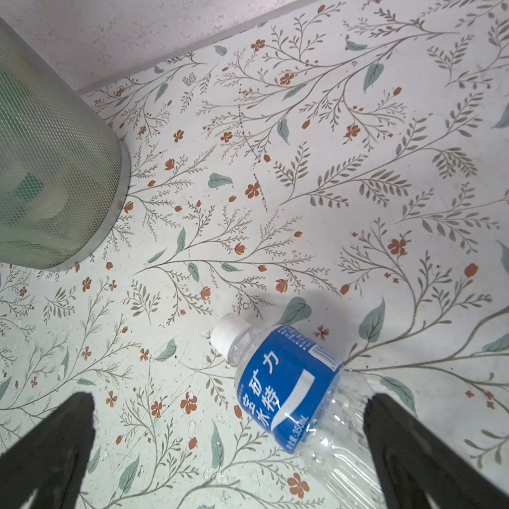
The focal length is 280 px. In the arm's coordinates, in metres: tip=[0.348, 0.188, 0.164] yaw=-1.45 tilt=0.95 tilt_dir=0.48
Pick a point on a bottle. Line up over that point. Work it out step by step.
Bottle: at (303, 400)
Spot straight below the gripper: (296, 398)
Offset right in the image ~ 0.004 m
Offset up in the image ~ -0.001 m
Image right, in the arm's axes = (cos(yaw), sin(yaw)) = (cos(-1.45), sin(-1.45)) = (0.121, -0.993)
Image up, in the arm's axes = (-sin(yaw), cos(yaw)) = (0.993, 0.121)
Move = offset right * image right + offset up * image up = 0.004 * (0.121, -0.993) + (-0.001) * (0.993, 0.121) = (-0.001, -0.004) m
New position = tip + move = (0.348, 0.188) + (-0.001, -0.004) = (0.347, 0.184) m
Length of the move = sqrt((-0.001)**2 + (-0.004)**2) = 0.004 m
Lined up already (within 0.02 m)? 0.004 < 0.02, so yes
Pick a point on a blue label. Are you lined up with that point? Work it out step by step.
Blue label: at (289, 373)
Spot straight below the gripper: (296, 398)
Offset right in the image ~ -0.004 m
Offset up in the image ~ 0.013 m
Image right, in the arm's axes = (cos(yaw), sin(yaw)) = (cos(-1.45), sin(-1.45)) = (0.121, -0.993)
Image up, in the arm's axes = (-sin(yaw), cos(yaw)) = (0.993, 0.121)
Move = offset right * image right + offset up * image up = -0.004 * (0.121, -0.993) + 0.013 * (0.993, 0.121) = (0.012, 0.006) m
New position = tip + move = (0.348, 0.188) + (0.012, 0.006) = (0.360, 0.194) m
Length of the move = sqrt(0.012**2 + 0.006**2) = 0.013 m
Lined up (within 0.02 m)? 0.013 < 0.02, so yes
